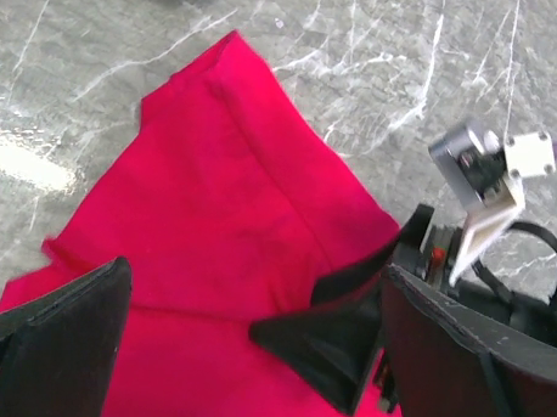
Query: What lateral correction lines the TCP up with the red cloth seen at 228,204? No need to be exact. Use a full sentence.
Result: The off-center distance of the red cloth seen at 228,204 from the gripper centerline is 26 mm left.
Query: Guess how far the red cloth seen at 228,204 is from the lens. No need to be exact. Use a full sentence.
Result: Measured from the camera, the red cloth seen at 228,204 is 319 mm away.
